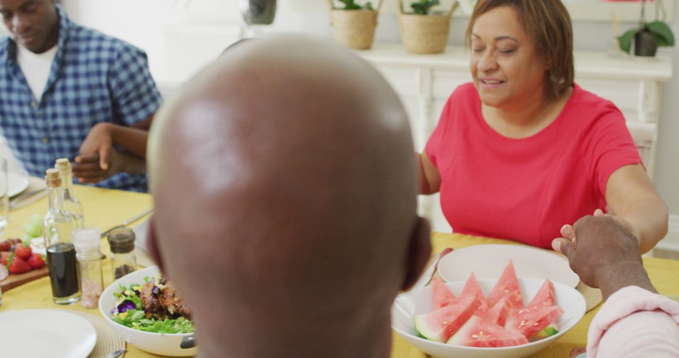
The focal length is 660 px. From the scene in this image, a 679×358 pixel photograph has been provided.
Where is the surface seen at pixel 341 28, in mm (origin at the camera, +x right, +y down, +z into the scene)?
(11, -763, 3369)

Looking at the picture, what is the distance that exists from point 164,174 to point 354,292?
0.14 m

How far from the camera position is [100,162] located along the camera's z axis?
209 centimetres

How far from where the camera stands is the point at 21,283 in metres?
1.43

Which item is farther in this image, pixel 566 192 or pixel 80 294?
pixel 566 192

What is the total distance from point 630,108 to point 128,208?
2169mm

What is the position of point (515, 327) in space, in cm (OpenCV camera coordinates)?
(30, 25, 112)

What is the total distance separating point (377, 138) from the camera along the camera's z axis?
0.39 metres

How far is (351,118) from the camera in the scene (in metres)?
0.38

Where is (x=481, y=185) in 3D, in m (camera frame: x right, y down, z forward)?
(0.41, 0.02, 1.90)

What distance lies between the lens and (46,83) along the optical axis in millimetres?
2402

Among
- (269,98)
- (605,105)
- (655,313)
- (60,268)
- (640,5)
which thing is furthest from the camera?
(640,5)

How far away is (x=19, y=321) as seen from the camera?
1.22 metres

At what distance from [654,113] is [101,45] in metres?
2.29

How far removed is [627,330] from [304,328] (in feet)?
1.45

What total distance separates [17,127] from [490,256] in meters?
1.83

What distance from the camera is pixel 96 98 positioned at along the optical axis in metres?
2.42

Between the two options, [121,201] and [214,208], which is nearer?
[214,208]

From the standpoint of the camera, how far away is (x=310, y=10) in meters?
3.73

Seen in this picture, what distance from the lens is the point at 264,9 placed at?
349cm

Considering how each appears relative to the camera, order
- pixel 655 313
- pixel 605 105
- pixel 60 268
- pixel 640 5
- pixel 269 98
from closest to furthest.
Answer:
pixel 269 98 → pixel 655 313 → pixel 60 268 → pixel 605 105 → pixel 640 5

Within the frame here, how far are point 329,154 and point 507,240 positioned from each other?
4.66 feet

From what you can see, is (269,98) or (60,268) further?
(60,268)
